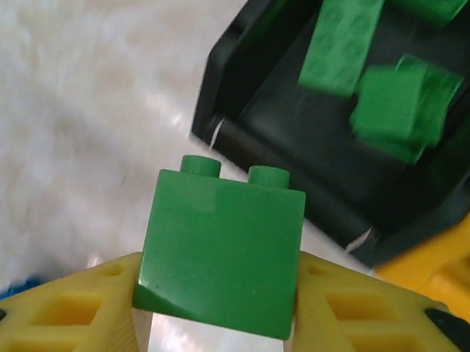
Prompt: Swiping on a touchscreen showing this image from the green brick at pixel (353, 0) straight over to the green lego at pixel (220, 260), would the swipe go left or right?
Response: left

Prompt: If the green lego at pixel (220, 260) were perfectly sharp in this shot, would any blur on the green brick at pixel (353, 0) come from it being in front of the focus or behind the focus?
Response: behind the focus

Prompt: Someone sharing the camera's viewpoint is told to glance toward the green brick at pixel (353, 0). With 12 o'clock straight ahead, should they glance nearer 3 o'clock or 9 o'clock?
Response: 3 o'clock

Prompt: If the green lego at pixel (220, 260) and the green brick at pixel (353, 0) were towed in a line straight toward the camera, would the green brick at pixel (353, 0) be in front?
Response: no

